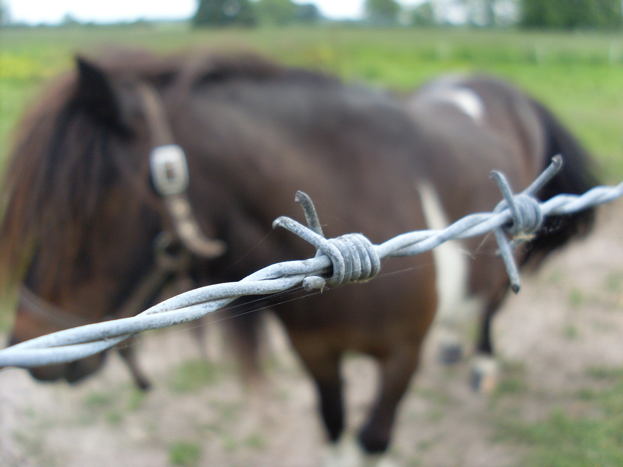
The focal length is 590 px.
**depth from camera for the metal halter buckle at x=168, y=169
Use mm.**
667 millimetres

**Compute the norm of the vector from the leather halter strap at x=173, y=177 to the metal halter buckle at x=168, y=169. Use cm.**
1.0 centimetres

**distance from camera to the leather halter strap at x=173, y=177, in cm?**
66.9 centimetres

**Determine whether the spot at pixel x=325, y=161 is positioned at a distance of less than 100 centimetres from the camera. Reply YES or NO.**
YES

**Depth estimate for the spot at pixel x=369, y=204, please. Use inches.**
29.2 inches

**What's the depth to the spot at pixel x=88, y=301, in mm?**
689 millimetres

